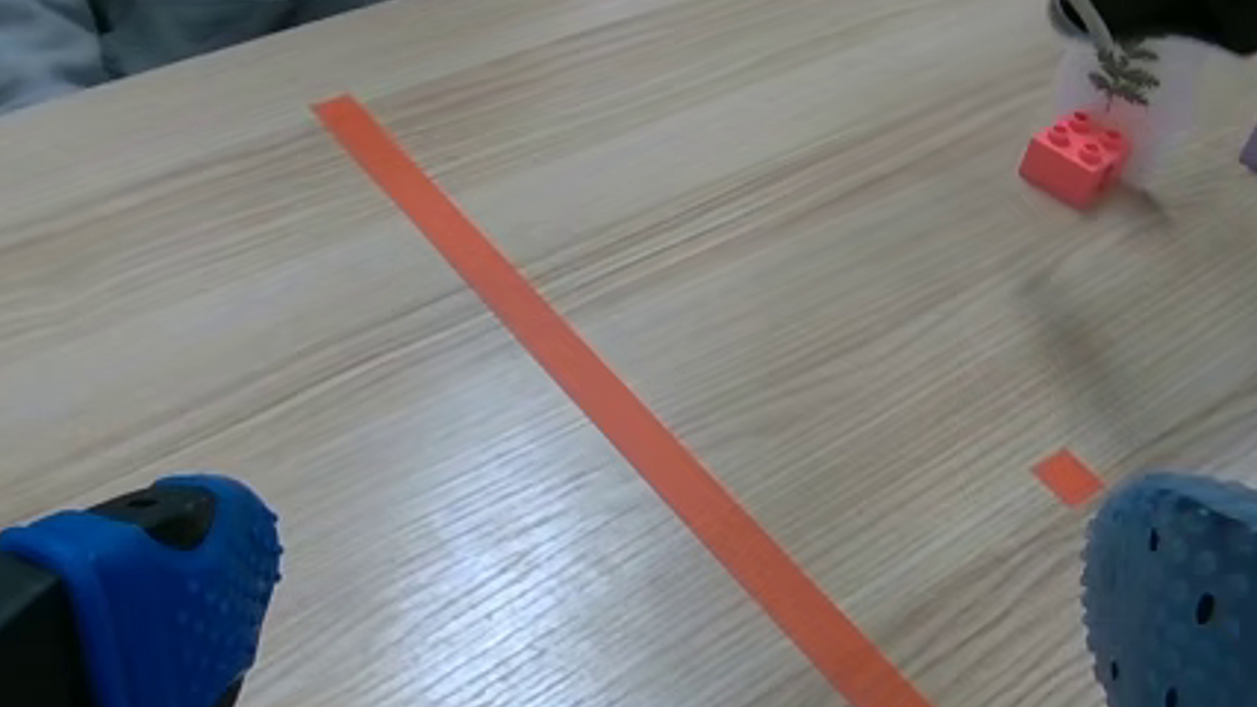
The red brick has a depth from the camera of 48.7cm.
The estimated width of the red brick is 3.9cm.
